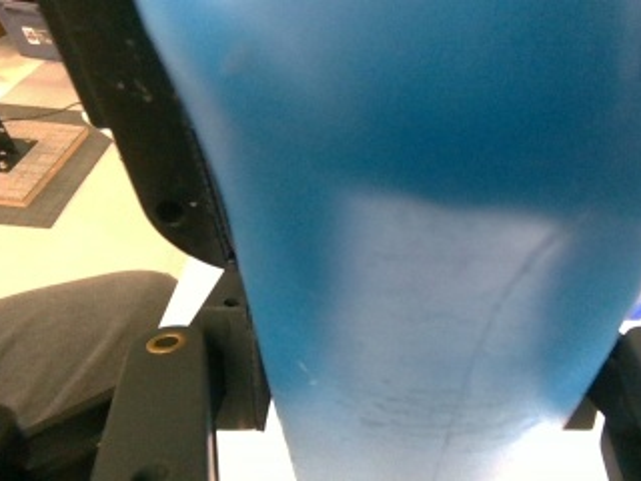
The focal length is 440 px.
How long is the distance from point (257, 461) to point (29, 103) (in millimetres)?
1960

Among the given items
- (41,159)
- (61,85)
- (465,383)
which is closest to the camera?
(465,383)

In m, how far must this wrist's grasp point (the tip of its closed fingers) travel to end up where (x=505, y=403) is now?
0.050

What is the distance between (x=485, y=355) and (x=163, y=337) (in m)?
0.052

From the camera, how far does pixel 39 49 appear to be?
2.072m

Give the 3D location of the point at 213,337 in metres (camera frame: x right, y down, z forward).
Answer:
(-0.019, 0.018, 0.080)

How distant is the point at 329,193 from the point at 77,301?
42.9 cm

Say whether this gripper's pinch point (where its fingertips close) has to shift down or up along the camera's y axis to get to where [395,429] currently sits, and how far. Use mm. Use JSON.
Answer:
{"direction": "down", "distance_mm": 26}

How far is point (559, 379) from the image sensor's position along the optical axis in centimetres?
6.6

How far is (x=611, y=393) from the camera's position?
73 millimetres

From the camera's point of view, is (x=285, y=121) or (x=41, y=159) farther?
(x=41, y=159)

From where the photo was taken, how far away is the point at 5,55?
2026 millimetres

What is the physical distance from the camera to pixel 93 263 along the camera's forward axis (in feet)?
3.933

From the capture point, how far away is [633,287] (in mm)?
52

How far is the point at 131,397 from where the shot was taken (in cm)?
6.2

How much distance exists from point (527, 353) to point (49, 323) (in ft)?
1.382

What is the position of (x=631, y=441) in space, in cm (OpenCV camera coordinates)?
(5.0, 3.2, 6.6)

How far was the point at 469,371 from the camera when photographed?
61 millimetres

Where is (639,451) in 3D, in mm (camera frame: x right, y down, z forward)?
(50, 33, 65)

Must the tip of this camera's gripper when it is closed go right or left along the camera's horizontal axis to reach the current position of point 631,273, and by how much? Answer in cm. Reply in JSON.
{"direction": "right", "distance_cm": 2.2}

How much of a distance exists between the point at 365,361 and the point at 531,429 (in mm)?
38

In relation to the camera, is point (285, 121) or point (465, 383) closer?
point (285, 121)

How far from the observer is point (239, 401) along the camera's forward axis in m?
0.078

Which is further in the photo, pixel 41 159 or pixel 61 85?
pixel 61 85

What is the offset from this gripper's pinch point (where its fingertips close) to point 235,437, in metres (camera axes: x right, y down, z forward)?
(-0.069, 0.119, 0.167)

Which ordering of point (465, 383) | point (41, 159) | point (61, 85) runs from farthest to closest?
point (61, 85) → point (41, 159) → point (465, 383)
